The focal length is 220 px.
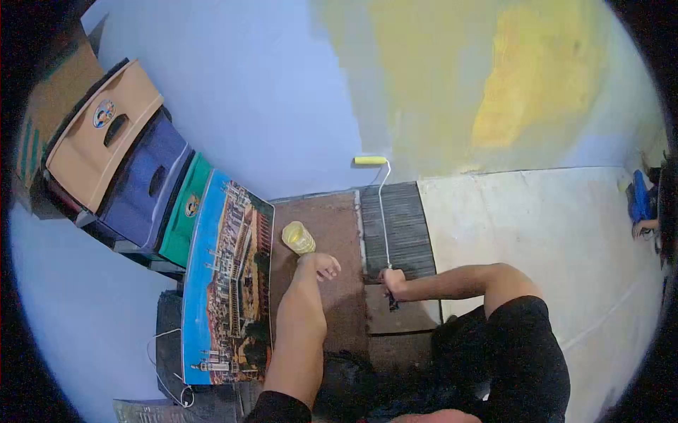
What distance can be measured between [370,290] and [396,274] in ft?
0.651

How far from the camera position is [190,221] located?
0.566 metres

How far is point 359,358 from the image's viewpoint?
61.3 cm

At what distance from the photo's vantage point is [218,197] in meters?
0.690

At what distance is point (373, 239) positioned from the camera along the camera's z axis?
2.754ft

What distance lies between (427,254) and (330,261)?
367mm

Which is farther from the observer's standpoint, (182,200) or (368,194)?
(368,194)

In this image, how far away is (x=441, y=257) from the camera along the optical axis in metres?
0.748

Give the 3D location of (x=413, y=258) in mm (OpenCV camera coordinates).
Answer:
(254, 177, 753)

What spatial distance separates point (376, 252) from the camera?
80.9 cm

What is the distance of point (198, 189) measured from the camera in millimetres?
620

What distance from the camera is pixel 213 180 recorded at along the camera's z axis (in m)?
0.696

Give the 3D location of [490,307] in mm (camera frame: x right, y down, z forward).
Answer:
(235, 157, 264)

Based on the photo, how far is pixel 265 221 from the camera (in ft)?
2.976

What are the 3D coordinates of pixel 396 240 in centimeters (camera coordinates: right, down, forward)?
(19.6, 11.7, 79.7)

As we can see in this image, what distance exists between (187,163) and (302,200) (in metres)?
0.535

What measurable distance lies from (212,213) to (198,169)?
0.169 meters

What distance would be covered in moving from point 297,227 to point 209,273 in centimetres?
34.6

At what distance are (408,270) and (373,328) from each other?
24.1 centimetres
